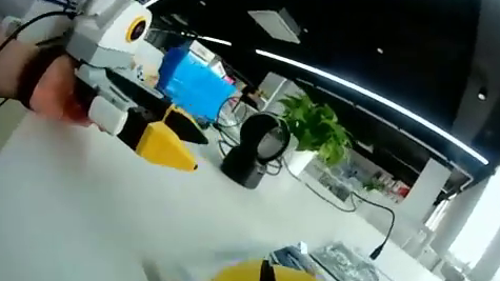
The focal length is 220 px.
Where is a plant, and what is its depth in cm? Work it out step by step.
Pixel: (311, 121)
Edge pixels: (293, 96), (337, 164)
Span in the image = √((337 − 293)² + (164 − 96)²) = 81 px
Actual span ≈ 33.4 cm
Depth = focal length × actual span / span in the image = 220 × 33.4 / 81 = 90.7 cm
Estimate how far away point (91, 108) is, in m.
0.119
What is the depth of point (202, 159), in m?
0.381
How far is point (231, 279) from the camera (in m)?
0.086
